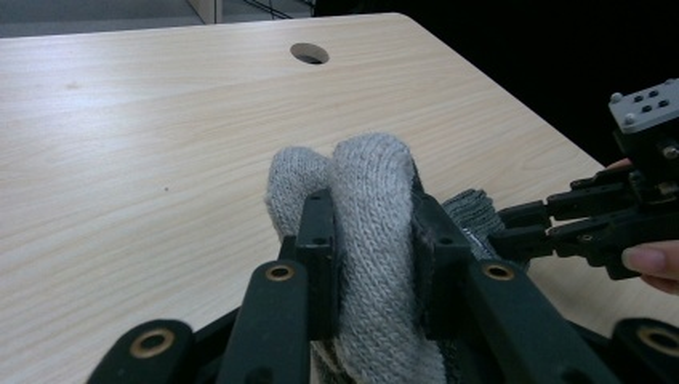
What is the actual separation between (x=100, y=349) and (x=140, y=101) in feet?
0.703

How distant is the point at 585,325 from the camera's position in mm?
289

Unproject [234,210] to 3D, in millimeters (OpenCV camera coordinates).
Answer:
(-81, 14, 267)

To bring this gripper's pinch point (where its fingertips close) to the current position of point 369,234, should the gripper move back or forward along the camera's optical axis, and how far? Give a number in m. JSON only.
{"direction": "back", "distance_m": 0.025}

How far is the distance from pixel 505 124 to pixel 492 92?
7.2 centimetres

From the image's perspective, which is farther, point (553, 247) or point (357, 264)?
point (553, 247)

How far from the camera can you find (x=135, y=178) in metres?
0.261

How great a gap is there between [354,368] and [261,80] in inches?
13.71

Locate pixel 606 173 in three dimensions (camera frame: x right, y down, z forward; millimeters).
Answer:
(197, -14, 255)

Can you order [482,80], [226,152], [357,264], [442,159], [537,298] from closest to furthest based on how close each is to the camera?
[537,298]
[357,264]
[226,152]
[442,159]
[482,80]

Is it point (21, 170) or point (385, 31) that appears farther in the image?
point (385, 31)

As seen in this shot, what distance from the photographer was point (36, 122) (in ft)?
0.879

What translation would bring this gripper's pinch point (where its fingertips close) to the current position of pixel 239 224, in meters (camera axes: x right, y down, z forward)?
(-0.085, 0.017, 0.147)

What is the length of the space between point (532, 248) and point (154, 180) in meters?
0.283

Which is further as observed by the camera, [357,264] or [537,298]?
[357,264]

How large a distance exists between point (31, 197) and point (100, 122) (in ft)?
0.269

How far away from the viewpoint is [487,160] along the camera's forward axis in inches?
15.67

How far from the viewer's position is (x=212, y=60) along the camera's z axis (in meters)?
0.379

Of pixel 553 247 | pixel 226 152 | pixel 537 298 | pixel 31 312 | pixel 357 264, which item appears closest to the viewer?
pixel 537 298

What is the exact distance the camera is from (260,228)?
26.3 cm

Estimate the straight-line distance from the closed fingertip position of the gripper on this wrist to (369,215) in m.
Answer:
0.023

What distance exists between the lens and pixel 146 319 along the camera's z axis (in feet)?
0.668

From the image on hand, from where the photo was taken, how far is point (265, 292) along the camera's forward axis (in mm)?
64

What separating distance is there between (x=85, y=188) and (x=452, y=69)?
48.0cm

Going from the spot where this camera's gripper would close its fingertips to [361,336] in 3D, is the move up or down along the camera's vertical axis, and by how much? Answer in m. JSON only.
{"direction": "down", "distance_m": 0.027}

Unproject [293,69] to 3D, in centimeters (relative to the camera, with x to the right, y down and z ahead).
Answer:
(-5.4, -14.5, 41.0)

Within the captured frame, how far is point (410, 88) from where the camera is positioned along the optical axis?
0.452 meters
